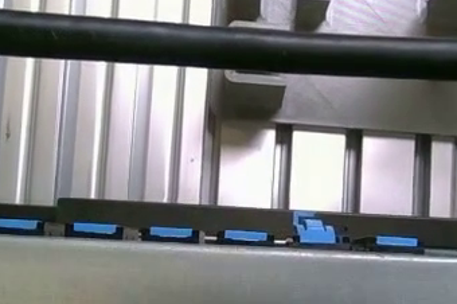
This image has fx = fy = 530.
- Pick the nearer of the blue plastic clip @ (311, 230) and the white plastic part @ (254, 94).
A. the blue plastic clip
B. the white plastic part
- A
